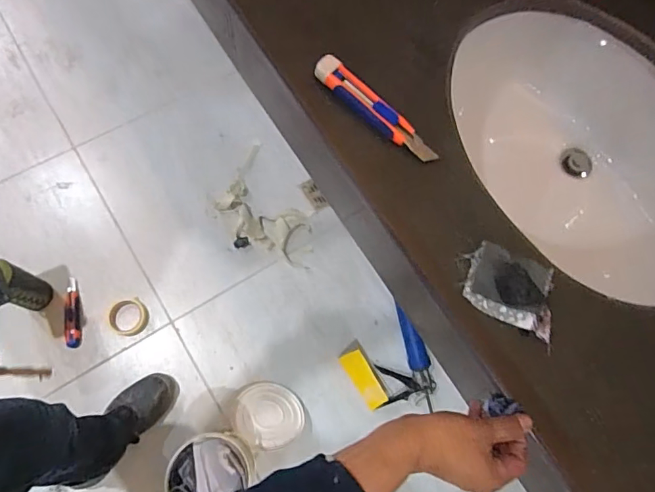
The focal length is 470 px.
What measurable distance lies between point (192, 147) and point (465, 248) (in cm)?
114.3

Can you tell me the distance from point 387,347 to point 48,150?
3.914 feet

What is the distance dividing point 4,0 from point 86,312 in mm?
1107

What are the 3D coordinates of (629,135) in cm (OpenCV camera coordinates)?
(45.3, -16.5, 70.3)

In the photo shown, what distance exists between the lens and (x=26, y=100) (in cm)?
147.2

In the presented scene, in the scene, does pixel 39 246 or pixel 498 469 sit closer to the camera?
pixel 498 469

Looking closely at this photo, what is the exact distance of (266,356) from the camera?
4.185 feet

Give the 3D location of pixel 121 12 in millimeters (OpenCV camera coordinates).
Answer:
(-691, -784, 1575)

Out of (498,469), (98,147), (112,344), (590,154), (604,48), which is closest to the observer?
(498,469)

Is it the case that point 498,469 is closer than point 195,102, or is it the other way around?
point 498,469

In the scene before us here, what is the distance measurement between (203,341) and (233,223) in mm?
344

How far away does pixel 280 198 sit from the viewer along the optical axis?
4.601ft

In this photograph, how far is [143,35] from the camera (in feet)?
5.128

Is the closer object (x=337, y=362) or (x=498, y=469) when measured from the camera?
(x=498, y=469)

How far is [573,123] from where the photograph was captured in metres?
0.726

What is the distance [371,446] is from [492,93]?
0.577m

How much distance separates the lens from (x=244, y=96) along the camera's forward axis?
149.1 cm

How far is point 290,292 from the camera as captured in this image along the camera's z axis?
1319 millimetres

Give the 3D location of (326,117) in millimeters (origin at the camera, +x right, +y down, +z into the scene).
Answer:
(-1, -170, 620)

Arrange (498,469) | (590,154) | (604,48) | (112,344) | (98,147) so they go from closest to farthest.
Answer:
(498,469) → (604,48) → (590,154) → (112,344) → (98,147)

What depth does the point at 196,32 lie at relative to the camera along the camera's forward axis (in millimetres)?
1552

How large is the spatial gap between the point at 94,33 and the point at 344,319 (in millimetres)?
1267

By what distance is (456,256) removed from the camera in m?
0.513
